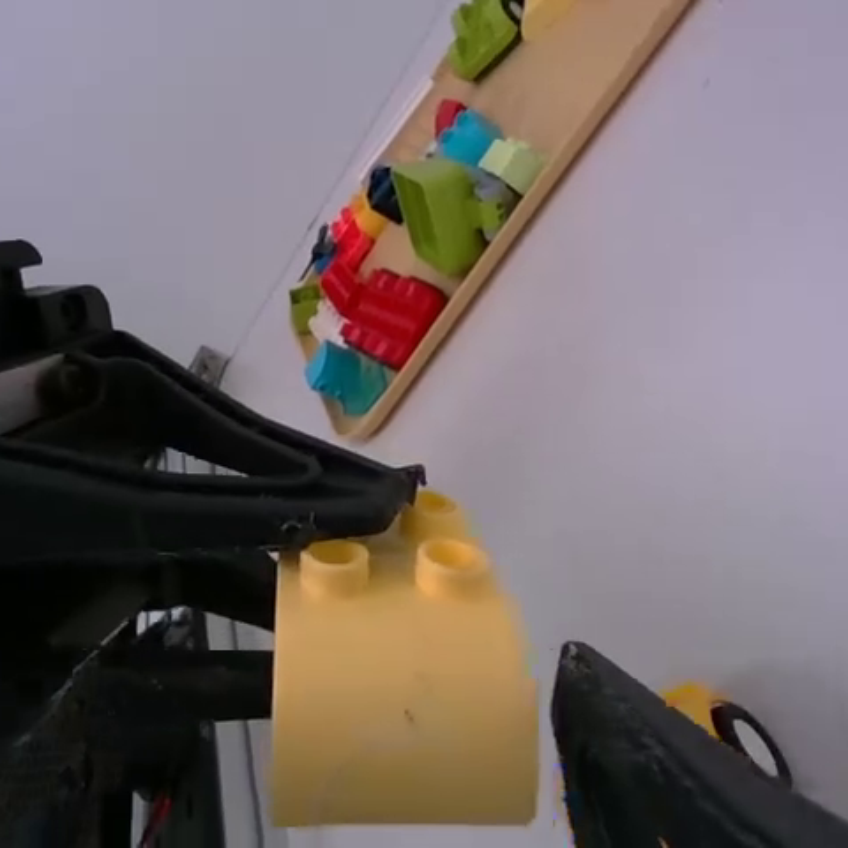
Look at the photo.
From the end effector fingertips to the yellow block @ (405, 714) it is 1.7 cm.
